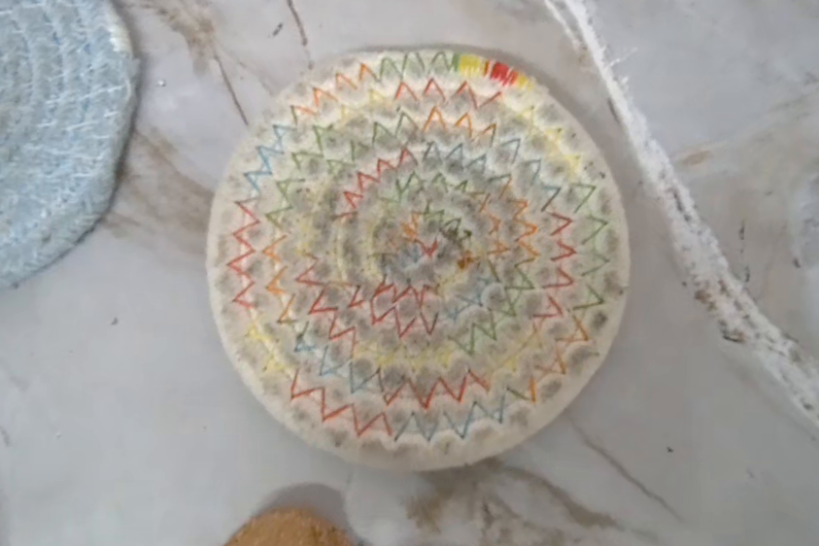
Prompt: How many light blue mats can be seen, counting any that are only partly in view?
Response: There is one light blue mat, partly in view.

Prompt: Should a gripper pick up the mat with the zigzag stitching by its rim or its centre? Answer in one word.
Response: Rim

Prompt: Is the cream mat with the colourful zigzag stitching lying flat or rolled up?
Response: lying flat

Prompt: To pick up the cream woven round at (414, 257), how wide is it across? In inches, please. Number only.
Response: 4.2

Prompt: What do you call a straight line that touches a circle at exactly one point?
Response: It is called a tangent.

